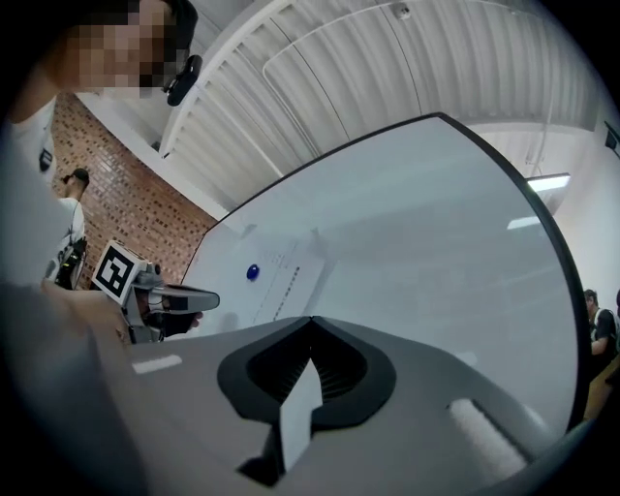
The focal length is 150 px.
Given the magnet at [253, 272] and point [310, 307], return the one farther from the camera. magnet at [253, 272]
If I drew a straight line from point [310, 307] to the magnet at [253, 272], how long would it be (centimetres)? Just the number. 14.2
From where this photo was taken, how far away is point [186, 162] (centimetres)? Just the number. 163.7
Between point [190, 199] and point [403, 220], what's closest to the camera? point [403, 220]
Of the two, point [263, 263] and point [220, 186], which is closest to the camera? point [263, 263]
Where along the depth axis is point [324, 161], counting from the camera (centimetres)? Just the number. 34.1
